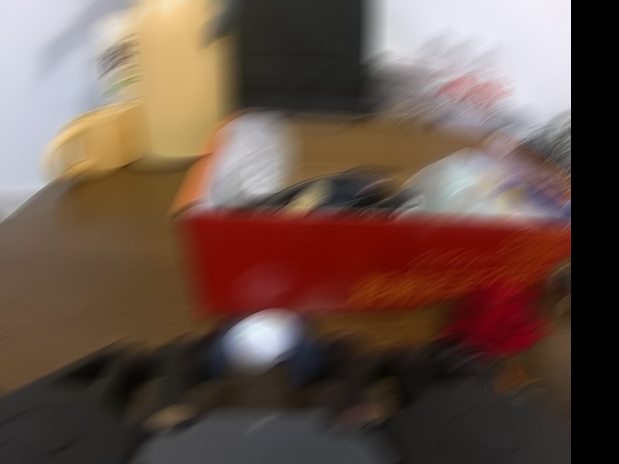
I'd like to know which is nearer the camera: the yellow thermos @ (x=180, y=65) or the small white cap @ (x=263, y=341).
the small white cap

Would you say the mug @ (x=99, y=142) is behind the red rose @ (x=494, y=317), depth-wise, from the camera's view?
yes

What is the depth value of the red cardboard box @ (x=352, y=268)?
16.1 cm

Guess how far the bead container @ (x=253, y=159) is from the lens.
24.2 cm

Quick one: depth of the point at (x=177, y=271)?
21.8 cm

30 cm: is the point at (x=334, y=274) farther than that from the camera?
no

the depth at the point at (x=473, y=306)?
15.7 cm

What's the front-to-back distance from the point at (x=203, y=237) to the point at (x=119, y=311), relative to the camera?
3.2 cm

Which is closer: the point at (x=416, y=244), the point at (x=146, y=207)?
the point at (x=416, y=244)

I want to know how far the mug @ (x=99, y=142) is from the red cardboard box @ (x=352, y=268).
36.3 cm

